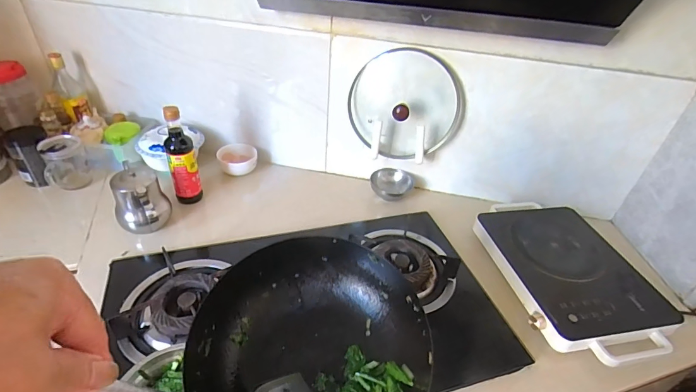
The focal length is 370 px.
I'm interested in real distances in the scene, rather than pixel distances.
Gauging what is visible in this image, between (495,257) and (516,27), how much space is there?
1.638ft

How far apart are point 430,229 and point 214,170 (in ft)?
2.088

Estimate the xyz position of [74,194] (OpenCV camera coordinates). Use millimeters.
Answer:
(-716, -4, 980)

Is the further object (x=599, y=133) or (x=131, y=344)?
(x=599, y=133)

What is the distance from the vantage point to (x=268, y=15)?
868 mm

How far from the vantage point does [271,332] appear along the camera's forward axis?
19.44 inches

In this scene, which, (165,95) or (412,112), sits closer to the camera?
(412,112)

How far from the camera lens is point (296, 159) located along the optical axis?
1108mm

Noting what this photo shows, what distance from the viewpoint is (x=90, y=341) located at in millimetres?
208

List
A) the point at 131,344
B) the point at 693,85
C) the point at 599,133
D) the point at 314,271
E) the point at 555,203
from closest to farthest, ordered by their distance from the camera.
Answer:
the point at 314,271 < the point at 131,344 < the point at 693,85 < the point at 599,133 < the point at 555,203

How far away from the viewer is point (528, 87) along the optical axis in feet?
2.851

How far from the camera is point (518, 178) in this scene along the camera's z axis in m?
1.010

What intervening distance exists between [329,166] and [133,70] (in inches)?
23.80

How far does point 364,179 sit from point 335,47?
372 millimetres

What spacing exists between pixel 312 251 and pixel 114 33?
89.3cm

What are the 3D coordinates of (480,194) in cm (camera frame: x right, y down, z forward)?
(38.8, -0.5, 109.3)

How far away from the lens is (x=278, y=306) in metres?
0.509

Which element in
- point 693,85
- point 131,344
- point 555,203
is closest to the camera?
point 131,344

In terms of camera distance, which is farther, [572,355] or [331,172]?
[331,172]

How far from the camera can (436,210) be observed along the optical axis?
0.986 m

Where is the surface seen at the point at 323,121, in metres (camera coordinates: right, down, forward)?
(-0.068, -0.203, 1.016)

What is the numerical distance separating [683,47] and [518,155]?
0.376 m

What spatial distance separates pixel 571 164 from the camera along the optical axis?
0.966 m
